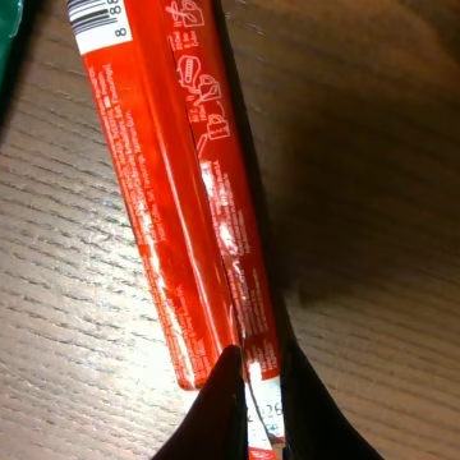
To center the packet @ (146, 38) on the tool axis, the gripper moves 2 centimeters left and 7 centimeters up.
